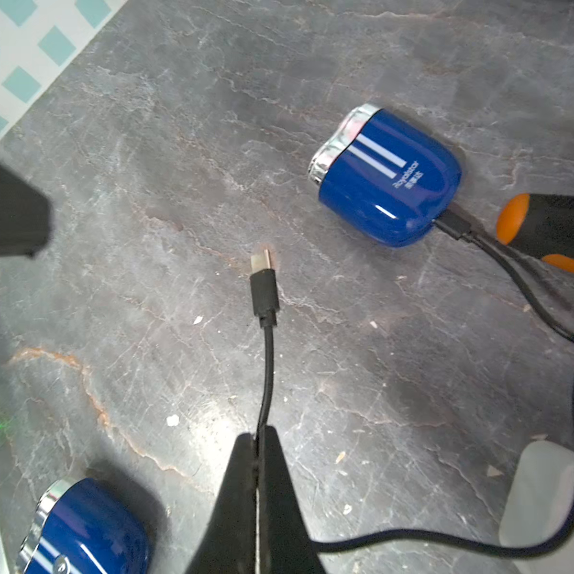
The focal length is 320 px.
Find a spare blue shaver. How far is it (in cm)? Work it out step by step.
Position in the image: (84, 527)
Edges: (31, 525), (143, 525)
Size in pixels = 143 - 31 = 112 px
Physical size ~ 6.0 cm
Depth = focal length * physical size / size in pixels = 320 * 6.0 / 112 = 17.1 cm
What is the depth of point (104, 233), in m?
0.26
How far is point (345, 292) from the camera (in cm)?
18.3
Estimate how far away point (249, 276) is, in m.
0.21
